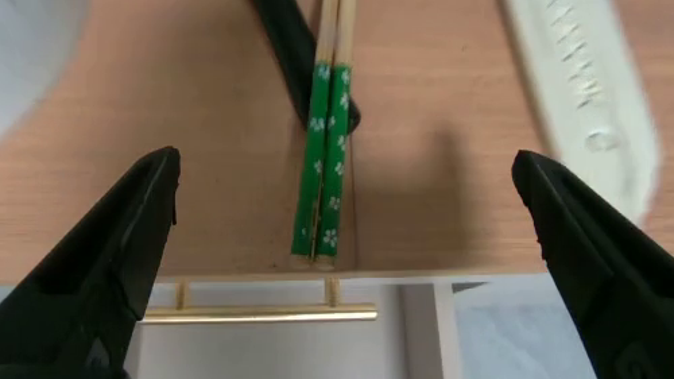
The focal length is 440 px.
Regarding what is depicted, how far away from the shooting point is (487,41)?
217 millimetres

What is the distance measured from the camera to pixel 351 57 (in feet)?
0.684

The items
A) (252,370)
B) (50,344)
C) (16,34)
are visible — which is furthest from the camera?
(252,370)

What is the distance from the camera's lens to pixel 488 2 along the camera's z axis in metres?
0.224

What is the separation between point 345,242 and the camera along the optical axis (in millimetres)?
185

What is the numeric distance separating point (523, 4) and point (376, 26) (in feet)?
0.224

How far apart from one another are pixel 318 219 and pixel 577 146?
113 mm

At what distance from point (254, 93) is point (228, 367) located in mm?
420

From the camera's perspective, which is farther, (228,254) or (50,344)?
(228,254)

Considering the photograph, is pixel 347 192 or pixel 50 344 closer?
pixel 50 344

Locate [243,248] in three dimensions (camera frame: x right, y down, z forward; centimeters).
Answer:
(-3.8, 2.4, 18.0)

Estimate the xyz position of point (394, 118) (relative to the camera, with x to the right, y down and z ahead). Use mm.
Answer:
(26, -33, 206)

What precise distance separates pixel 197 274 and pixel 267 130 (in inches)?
2.71

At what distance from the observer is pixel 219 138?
0.630 ft

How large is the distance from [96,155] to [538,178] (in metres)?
0.169

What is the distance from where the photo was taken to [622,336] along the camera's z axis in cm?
8.4

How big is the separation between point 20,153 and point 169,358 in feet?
1.336

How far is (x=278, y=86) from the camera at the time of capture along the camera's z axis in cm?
20.4

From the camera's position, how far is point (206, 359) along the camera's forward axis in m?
0.524

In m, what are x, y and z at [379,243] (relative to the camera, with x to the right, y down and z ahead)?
(0.017, 0.022, 0.187)

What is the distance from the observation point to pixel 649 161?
0.611 ft

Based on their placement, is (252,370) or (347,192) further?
(252,370)

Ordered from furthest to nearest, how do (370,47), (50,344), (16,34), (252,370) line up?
(252,370)
(370,47)
(16,34)
(50,344)
